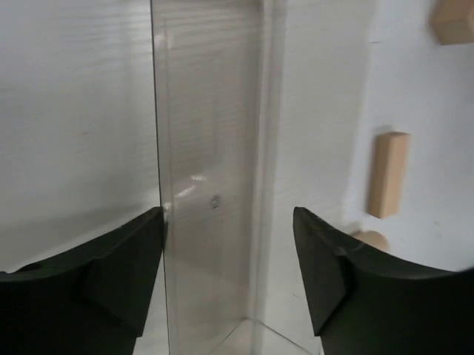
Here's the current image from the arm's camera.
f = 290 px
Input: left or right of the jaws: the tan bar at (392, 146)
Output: right
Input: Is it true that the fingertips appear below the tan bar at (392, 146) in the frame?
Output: Yes
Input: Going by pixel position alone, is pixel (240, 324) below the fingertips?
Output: Yes
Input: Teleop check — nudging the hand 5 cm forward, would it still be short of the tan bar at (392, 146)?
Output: Yes
